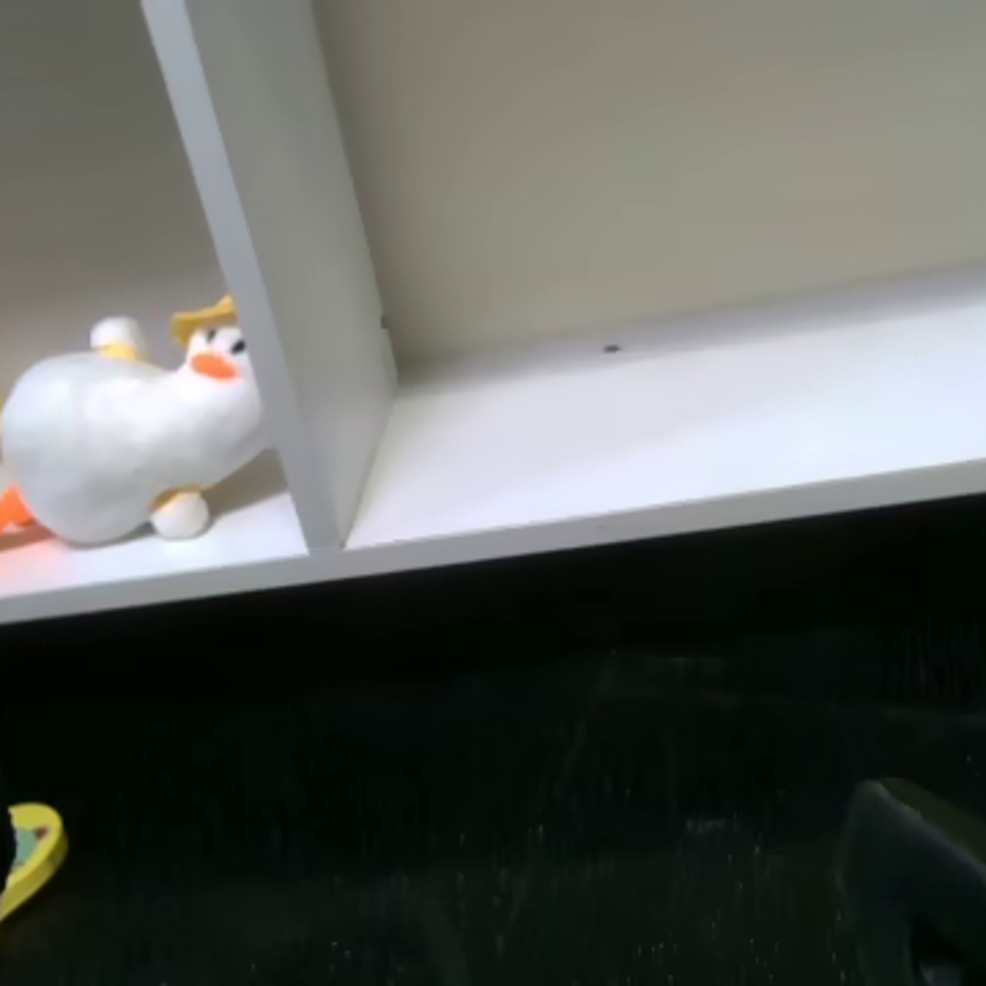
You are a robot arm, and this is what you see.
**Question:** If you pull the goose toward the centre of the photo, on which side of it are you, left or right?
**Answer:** right

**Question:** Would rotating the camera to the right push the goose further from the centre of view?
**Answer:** yes

